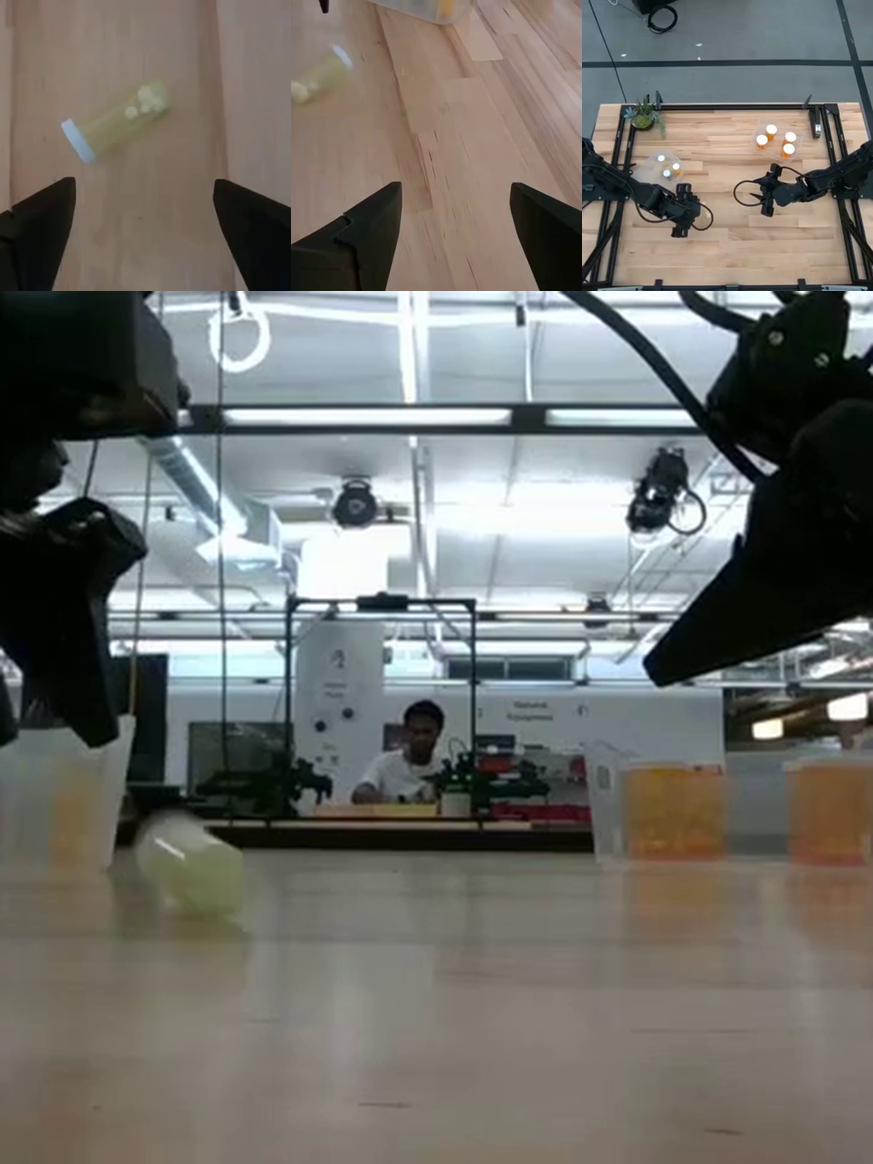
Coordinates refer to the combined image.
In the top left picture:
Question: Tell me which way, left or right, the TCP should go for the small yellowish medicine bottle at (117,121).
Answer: Left

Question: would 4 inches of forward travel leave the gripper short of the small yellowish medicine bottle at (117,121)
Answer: Nope

